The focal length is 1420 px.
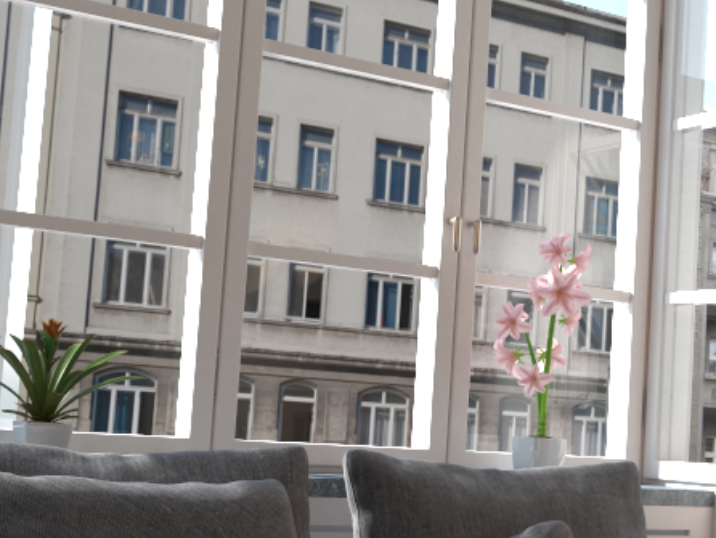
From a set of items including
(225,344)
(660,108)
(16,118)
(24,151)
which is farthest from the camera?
(16,118)

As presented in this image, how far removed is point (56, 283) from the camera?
53.5 meters

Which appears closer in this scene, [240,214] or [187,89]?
[240,214]

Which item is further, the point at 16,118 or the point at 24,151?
the point at 16,118

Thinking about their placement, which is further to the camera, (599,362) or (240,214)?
(599,362)

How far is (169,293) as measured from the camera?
5358cm

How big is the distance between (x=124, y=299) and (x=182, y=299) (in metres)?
2.10

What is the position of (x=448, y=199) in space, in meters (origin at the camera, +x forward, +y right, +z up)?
(3.94, 0.25, 0.19)

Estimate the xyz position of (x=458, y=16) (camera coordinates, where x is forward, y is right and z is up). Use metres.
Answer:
(4.00, 0.28, 0.71)

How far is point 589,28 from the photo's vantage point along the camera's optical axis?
177 ft

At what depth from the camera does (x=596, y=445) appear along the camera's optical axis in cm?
5191

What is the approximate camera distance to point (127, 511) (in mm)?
2660

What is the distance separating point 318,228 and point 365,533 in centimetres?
5079

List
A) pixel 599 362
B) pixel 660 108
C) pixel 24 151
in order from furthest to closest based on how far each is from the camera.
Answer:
pixel 599 362 → pixel 24 151 → pixel 660 108

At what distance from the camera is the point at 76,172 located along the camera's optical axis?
53933 millimetres

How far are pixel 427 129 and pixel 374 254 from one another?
5178mm

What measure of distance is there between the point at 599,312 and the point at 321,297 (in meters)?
10.4

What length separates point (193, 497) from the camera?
2751mm

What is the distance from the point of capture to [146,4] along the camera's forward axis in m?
54.4

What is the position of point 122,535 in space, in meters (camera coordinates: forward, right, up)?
(2.62, -0.42, -0.48)

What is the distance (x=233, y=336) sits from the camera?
361 centimetres

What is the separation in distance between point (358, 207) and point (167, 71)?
8.76m

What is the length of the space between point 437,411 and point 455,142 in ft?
2.47
